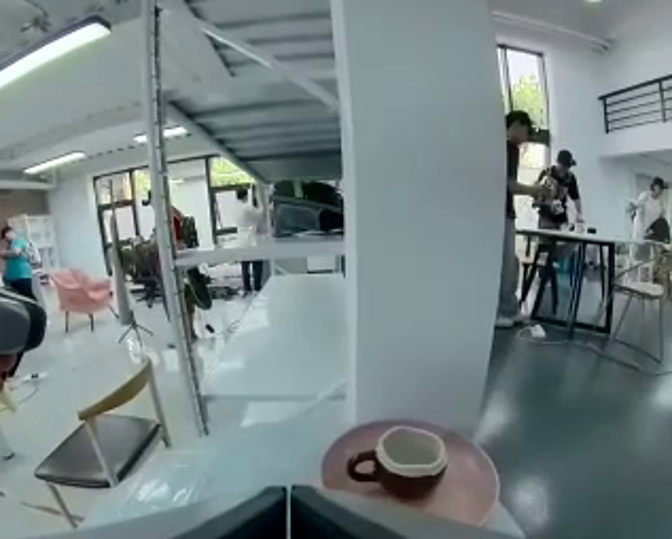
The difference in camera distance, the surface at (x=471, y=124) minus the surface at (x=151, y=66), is -0.15 m.
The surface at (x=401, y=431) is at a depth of 0.42 m.
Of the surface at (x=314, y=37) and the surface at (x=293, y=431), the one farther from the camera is the surface at (x=314, y=37).
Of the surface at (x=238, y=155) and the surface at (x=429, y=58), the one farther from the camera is the surface at (x=238, y=155).
